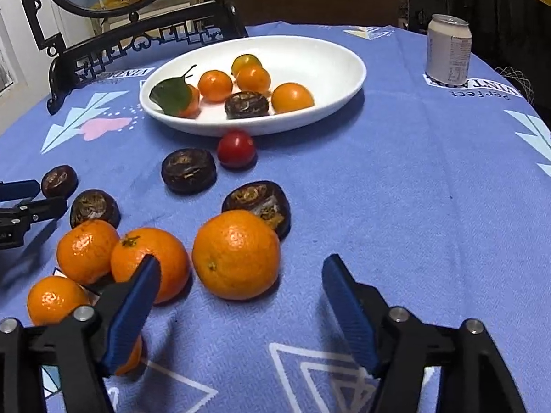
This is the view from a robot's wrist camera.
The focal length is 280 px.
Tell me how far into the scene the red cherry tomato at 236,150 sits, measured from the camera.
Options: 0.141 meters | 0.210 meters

0.210 meters

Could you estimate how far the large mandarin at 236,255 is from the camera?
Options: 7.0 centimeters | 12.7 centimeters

12.7 centimeters

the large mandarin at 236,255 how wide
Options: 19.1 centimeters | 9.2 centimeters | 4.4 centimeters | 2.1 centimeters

4.4 centimeters

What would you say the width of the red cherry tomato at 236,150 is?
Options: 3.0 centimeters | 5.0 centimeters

3.0 centimeters

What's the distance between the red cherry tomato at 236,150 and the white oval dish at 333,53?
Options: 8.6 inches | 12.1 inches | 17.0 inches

8.6 inches

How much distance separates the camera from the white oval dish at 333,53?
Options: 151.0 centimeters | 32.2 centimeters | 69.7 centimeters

32.2 centimeters

